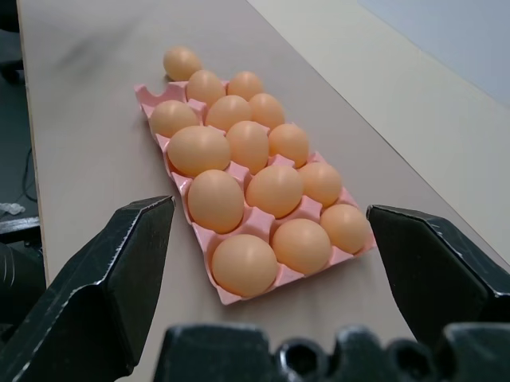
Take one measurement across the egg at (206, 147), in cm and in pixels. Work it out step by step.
Real size ≈ 4.8 cm
Endpoints: (168, 156), (228, 142)
Size in the image = √((228 - 168)² + (156 - 142)²) = 62 px
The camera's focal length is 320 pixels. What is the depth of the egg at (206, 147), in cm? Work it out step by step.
Distance = focal length · real size / size in the image = 320 · 4.8 / 62 = 24.8 cm
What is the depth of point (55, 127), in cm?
28.4
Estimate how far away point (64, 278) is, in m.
0.058
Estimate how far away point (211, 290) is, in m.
0.217
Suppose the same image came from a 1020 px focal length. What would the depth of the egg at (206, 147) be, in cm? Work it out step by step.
Distance = focal length · real size / size in the image = 1020 · 4.8 / 62 = 79.0 cm
